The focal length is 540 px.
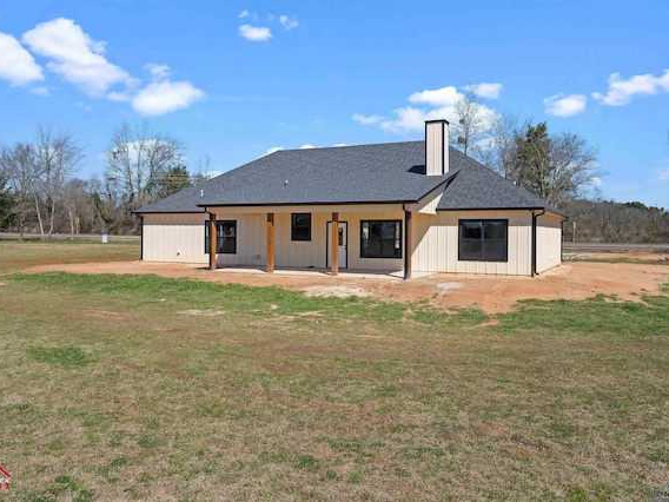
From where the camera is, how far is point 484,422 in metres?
5.05

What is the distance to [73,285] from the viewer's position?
671 inches

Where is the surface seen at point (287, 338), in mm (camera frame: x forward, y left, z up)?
(9248, 791, -1491)

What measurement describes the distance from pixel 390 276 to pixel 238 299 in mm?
6195

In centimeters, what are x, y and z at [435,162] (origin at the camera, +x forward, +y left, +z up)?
(2118, -390, 345)

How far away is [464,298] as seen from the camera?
1400 cm

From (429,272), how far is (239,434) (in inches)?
622

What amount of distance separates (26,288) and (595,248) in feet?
126

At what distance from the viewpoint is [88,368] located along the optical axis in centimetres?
691

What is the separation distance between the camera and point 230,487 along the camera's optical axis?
377 cm

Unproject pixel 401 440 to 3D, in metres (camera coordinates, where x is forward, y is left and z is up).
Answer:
(4.64, -0.56, -1.61)

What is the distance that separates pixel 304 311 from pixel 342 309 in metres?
0.94

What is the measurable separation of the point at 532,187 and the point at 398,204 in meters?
33.0

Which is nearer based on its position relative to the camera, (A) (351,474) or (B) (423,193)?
(A) (351,474)

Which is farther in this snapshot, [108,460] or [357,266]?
[357,266]

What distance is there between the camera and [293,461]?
4195 millimetres

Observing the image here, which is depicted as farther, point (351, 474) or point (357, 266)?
point (357, 266)

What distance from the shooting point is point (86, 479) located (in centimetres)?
386

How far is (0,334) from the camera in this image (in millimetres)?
9146

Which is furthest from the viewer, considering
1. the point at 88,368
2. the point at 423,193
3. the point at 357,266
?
the point at 357,266

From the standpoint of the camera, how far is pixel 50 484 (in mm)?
3767

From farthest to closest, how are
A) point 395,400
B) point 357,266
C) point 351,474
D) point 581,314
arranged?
point 357,266 → point 581,314 → point 395,400 → point 351,474

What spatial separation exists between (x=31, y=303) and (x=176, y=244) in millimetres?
12556
